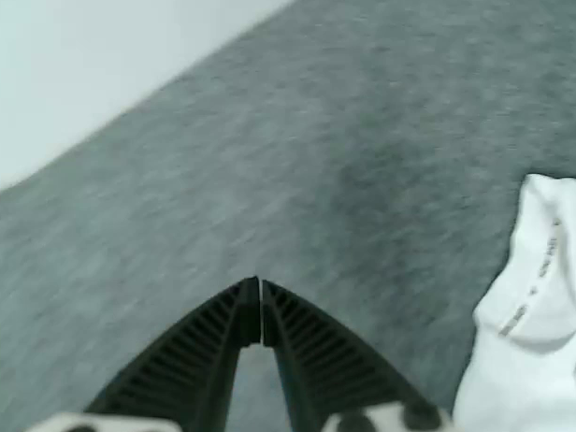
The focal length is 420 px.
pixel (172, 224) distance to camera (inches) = 13.1
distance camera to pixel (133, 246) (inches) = 13.2
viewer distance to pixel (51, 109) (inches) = 14.2
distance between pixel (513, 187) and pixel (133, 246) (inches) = 11.1
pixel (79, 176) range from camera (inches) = 14.5
